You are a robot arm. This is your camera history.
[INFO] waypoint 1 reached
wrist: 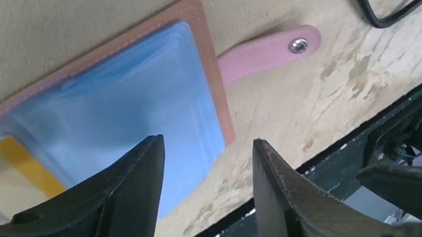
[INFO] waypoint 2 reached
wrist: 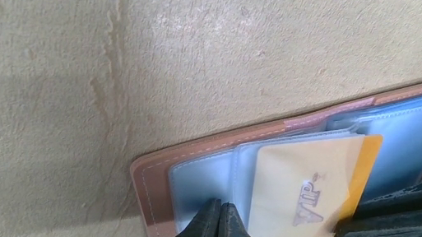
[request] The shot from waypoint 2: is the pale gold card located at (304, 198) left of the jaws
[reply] No
